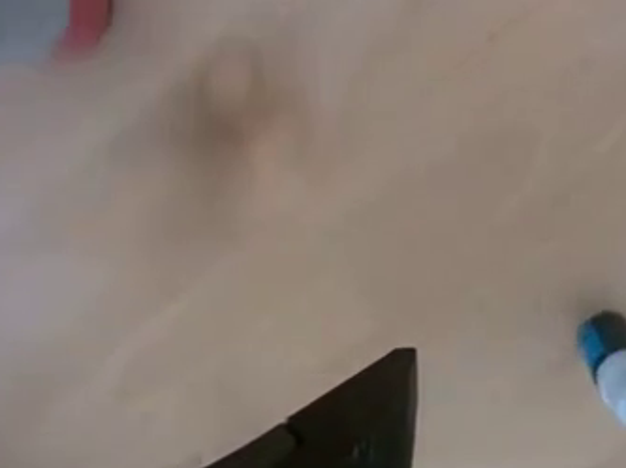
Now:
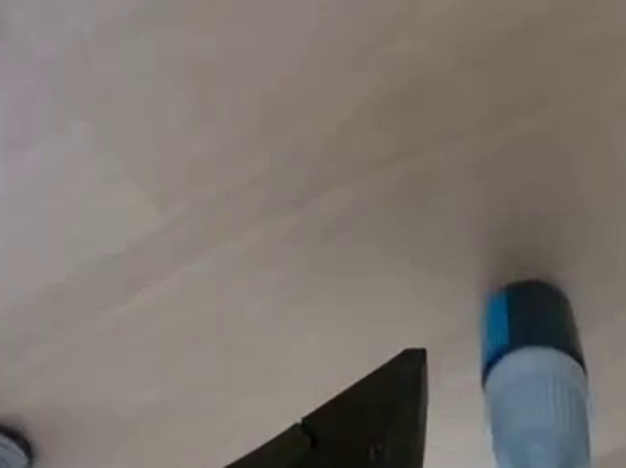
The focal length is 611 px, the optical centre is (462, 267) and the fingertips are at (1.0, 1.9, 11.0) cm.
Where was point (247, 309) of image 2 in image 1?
[428, 362]
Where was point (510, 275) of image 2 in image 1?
[589, 312]
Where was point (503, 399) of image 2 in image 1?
[610, 386]
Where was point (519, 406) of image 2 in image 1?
[622, 388]
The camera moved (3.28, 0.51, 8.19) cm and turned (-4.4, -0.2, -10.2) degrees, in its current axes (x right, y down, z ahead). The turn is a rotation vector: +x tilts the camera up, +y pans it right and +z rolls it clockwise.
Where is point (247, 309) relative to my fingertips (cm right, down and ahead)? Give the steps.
Match in image 1: (428, 362)
Lens distortion: small
With the camera's turn undone = (428, 362) rotated by (4.4, 0.2, 10.2) degrees = (418, 307)
Shift in x = 418 − 247 = 171 px
Pixels from centre = 418 − 462 = -44 px
Depth = (focal length × move right − pixels from centre × move ahead) / shift = (611 × 3.28 − (-44) × 8.19) / 171 = (2004.08 − (-360.36)) / 171 = 2364.44 / 171 = 13.8 cm
Right of the camera = (x − centre x) × depth / focal length = (247 − 462) × 13.8 / 611 = -4.9 cm
Down from the camera = (y − centre y) × depth / focal length = (309 − 267) × 13.8 / 611 = 0.9 cm
From the fingertips = (right, down, depth) − fingertips = (-4.9, 0.9, 13.8) − (1.0, 1.9, 11.0) = (-5.9, -1.0, 2.8) cm
If I closed now, would that point be between the fingertips? no
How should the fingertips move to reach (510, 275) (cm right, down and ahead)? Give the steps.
Match in image 1: (589, 312)
Lens distortion: small
With the camera's turn undone = (589, 312) rotated by (4.4, 0.2, 10.2) degrees = (585, 287)
Shift in x = 585 − 510 = 75 px
Pixels from centre = 585 − 462 = 123 px
Depth = (focal length × move right − pixels from centre × move ahead) / shift = (611 × 3.28 − 123 × 8.19) / 75 = (2004.08 − 1007.37) / 75 = 996.71 / 75 = 13.3 cm
Right of the camera = (x − centre x) × depth / focal length = (510 − 462) × 13.3 / 611 = 1.0 cm
Down from the camera = (y − centre y) × depth / focal length = (275 − 267) × 13.3 / 611 = 0.2 cm
From the fingertips = (right, down, depth) − fingertips = (1.0, 0.2, 13.3) − (1.0, 1.9, 11.0) = (0.0, -1.7, 2.3) cm
If I closed now, would that point be between the fingertips? no
